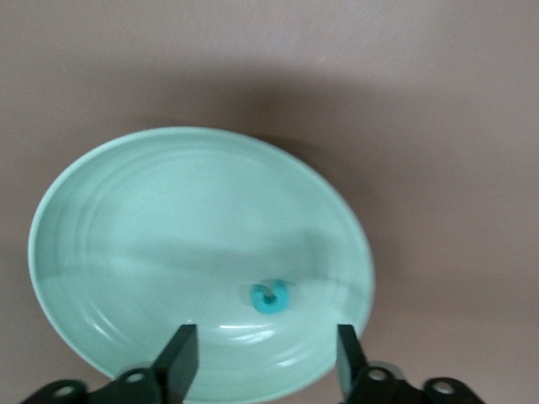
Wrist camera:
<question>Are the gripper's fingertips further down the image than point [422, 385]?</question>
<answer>no</answer>
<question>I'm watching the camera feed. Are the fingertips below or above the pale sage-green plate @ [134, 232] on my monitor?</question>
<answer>below</answer>
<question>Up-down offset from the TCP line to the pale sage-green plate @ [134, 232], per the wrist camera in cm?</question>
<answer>4.3 up</answer>
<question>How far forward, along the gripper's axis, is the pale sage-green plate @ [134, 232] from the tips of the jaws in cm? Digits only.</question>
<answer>5.5</answer>
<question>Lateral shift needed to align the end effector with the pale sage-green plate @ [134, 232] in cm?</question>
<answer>8.6 left</answer>
